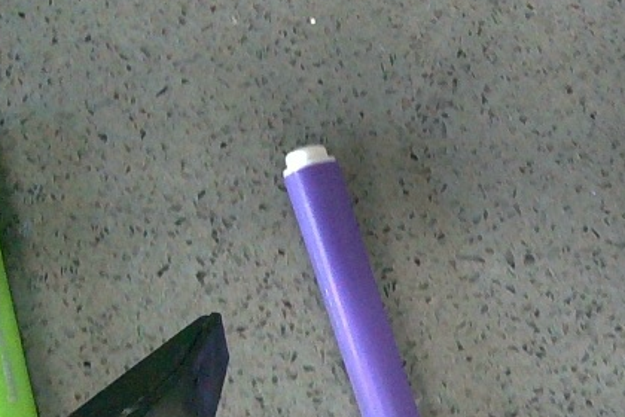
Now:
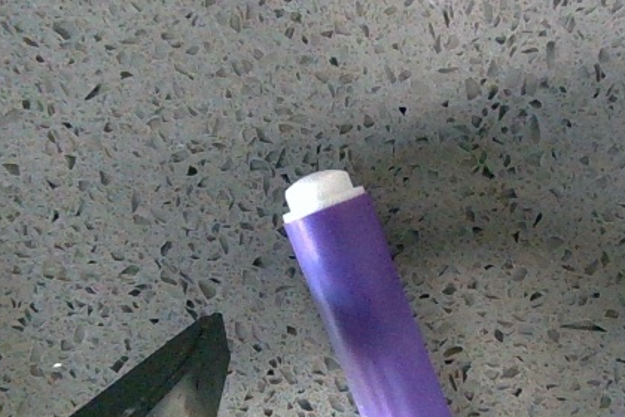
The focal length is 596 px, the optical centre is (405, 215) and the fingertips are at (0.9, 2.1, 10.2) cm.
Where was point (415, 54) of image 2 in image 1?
[371, 80]
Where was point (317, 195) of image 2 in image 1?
[306, 157]
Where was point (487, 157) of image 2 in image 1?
[413, 146]
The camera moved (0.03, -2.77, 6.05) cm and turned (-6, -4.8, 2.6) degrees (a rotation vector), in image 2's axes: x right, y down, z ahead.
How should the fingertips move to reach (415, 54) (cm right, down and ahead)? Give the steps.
In image 1: (371, 80)
Lens distortion: small
Corrected for the turn = (371, 80) rotated by (6, 4.8, -2.6) degrees = (413, 13)
Shift in y = 13 − 54 = -41 px
Pixels from centre = 13 − 215 = -202 px
Depth = (focal length × move down − pixels from centre × move ahead) ÷ shift = (596 × (-2.77) − (-202) × 6.05) ÷ (-41) = (-1650.92 − (-1222.1)) ÷ (-41) = -428.82 ÷ (-41) = 10.5 cm
Right of the camera = (x − centre x) × depth ÷ focal length = (415 − 405) × 10.5 ÷ 596 = 0.2 cm
Down from the camera = (y − centre y) × depth ÷ focal length = (54 − 215) × 10.5 ÷ 596 = -2.8 cm
From the fingertips = (right, down, depth) − fingertips = (0.2, -2.8, 10.5) − (0.9, 2.1, 10.2) = (-0.7, -4.9, 0.3) cm
Is that point where the fingertips would close? no
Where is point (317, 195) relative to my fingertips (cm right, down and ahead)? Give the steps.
In image 1: (306, 157)
Lens distortion: small
Corrected for the turn = (306, 157) rotated by (6, 4.8, -2.6) degrees = (352, 98)
Shift in y = 98 − 195 = -97 px
Pixels from centre = 98 − 215 = -117 px
Depth = (focal length × move down − pixels from centre × move ahead) ÷ shift = (596 × (-2.77) − (-117) × 6.05) ÷ (-97) = (-1650.92 − (-707.85)) ÷ (-97) = -943.07 ÷ (-97) = 9.7 cm
Right of the camera = (x − centre x) × depth ÷ focal length = (317 − 405) × 9.7 ÷ 596 = -1.4 cm
Down from the camera = (y − centre y) × depth ÷ focal length = (195 − 215) × 9.7 ÷ 596 = -0.3 cm
From the fingertips = (right, down, depth) − fingertips = (-1.4, -0.3, 9.7) − (0.9, 2.1, 10.2) = (-2.3, -2.4, -0.5) cm
Is that point where the fingertips would close? no
